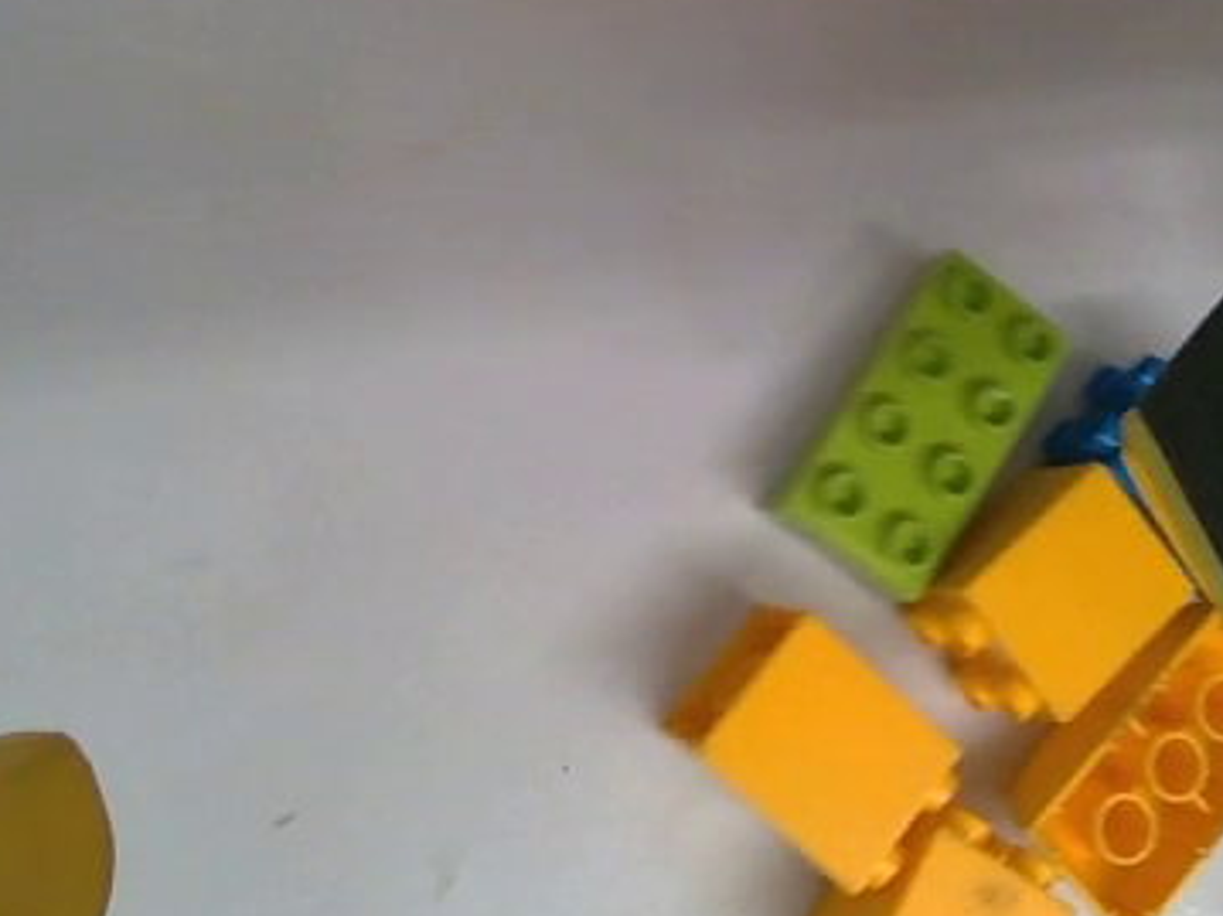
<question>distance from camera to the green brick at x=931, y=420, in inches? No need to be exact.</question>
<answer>Its depth is about 10in.</answer>
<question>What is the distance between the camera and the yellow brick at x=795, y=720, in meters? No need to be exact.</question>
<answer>About 0.23m from the camera.</answer>
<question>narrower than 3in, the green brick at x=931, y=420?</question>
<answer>Yes</answer>
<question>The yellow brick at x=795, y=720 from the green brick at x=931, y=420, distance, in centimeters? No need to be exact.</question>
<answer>Looks like 6cm.</answer>
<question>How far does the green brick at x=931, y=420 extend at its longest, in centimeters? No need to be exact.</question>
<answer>Maybe 6cm.</answer>
